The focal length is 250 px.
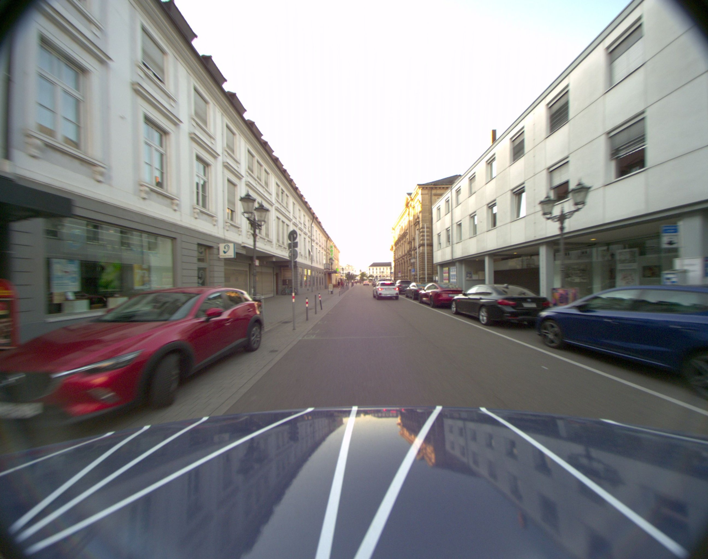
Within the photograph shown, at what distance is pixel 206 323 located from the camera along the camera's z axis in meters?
3.90

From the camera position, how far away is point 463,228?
24392 millimetres

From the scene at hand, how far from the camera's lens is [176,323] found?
3.96 metres

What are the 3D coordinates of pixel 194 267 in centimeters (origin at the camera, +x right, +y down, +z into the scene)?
(-687, -62, 1061)

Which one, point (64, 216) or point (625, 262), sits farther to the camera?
point (625, 262)

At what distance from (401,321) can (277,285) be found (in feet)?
67.0

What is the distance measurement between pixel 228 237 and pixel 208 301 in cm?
1023

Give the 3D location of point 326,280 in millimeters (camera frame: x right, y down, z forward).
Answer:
(-6030, -367, 52240)

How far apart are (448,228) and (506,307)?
2306 cm

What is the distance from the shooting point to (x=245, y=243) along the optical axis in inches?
604

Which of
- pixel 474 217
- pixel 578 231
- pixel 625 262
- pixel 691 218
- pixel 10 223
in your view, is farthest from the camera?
pixel 474 217

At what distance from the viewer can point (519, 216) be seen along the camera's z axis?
16536 mm

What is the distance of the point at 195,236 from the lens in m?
10.7

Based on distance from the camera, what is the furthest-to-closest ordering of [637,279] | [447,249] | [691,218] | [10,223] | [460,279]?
1. [447,249]
2. [460,279]
3. [637,279]
4. [691,218]
5. [10,223]

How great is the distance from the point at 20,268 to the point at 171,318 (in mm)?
3640

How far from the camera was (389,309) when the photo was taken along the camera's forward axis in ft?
45.5

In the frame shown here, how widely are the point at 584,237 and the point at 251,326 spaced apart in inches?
590

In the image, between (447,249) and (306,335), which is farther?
(447,249)

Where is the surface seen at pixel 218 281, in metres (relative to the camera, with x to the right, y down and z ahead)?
(-6.83, -0.04, 12.37)

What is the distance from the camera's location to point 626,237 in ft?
38.4

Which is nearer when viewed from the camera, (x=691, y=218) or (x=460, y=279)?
(x=691, y=218)

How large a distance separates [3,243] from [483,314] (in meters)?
11.9

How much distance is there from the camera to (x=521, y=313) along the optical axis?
24.4 feet
